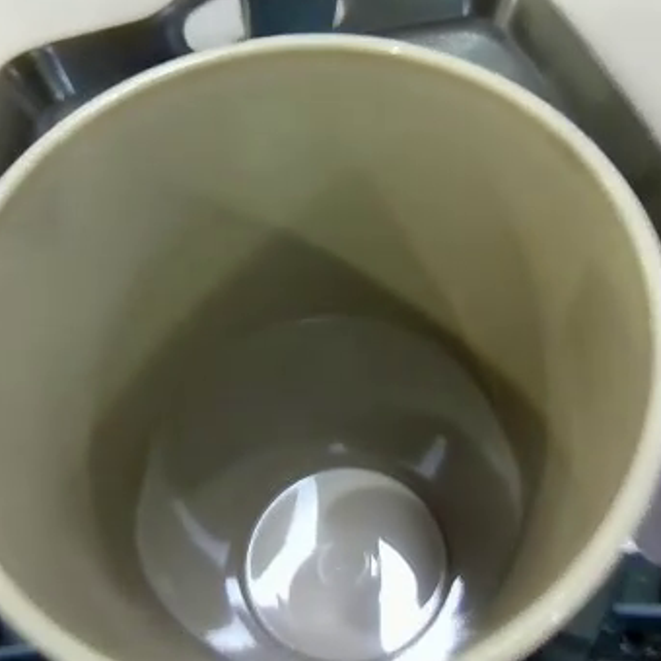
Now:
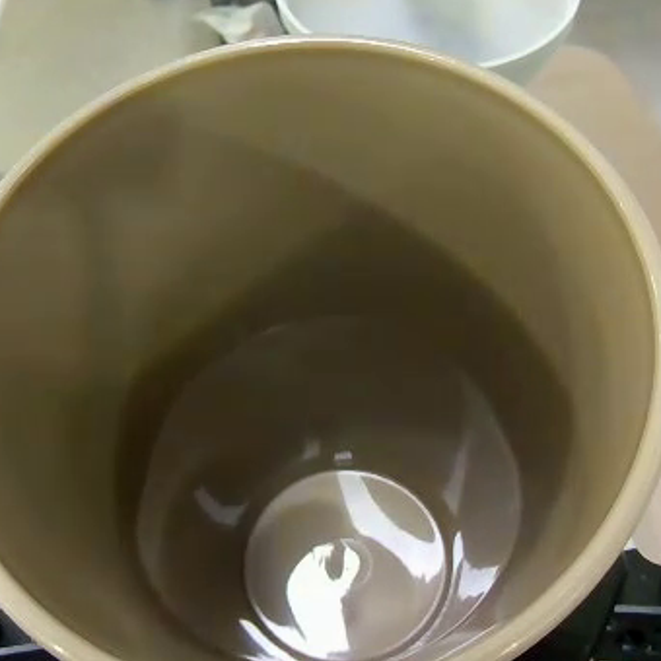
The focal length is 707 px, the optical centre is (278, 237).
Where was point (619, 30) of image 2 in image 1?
hidden
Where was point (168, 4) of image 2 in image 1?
out of view
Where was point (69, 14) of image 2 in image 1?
out of view
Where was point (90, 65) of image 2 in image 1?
out of view
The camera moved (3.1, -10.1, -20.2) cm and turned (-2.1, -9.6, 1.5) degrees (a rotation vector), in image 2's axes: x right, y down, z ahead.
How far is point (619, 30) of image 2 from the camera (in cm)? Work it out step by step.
Same point in image 1: hidden, so can't triangulate
Depth: about 189.1 cm
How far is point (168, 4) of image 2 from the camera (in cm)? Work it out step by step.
Same point in image 1: out of view, so can't triangulate
Depth: about 225.6 cm
